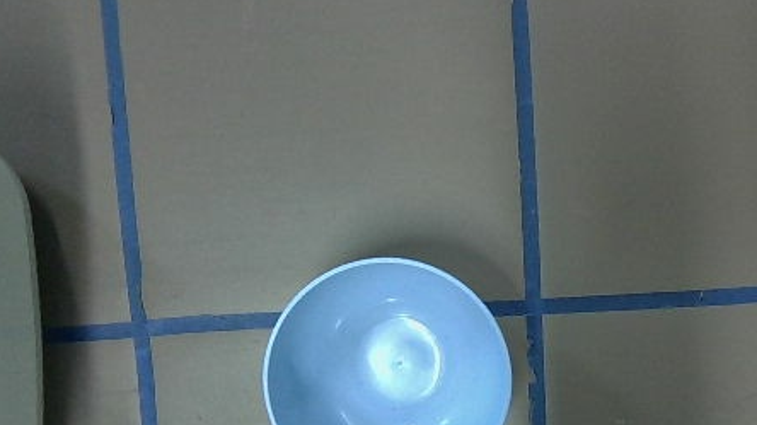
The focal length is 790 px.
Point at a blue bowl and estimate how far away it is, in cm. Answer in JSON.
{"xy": [386, 369], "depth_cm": 48.3}
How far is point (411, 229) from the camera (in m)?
0.48
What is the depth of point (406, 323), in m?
0.48
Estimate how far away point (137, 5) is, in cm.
46.2
